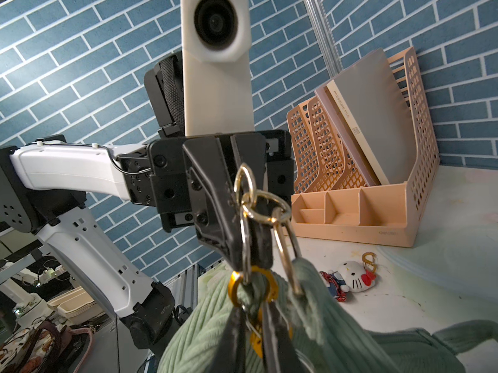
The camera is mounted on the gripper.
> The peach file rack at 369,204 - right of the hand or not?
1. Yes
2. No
1.
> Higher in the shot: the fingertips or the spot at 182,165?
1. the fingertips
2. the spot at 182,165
2.
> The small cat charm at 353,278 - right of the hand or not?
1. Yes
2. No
1.
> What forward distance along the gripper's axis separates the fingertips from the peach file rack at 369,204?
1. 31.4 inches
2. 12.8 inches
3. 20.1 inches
2.
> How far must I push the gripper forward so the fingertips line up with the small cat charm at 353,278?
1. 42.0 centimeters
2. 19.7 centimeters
2.
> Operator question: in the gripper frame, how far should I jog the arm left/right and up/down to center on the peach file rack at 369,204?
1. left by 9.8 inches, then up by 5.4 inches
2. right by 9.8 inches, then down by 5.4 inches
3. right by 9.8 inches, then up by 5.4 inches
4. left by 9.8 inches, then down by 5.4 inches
2.
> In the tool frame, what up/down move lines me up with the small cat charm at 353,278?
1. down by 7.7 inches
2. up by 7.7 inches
1.
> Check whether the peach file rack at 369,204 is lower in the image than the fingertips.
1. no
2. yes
1.
